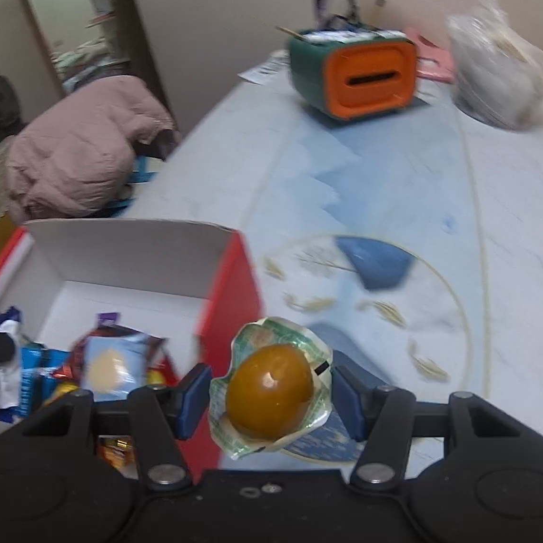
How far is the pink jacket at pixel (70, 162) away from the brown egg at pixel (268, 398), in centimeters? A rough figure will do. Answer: 94
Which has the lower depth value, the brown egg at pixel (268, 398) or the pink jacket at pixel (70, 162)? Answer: brown egg
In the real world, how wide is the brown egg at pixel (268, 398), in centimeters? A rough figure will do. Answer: 3
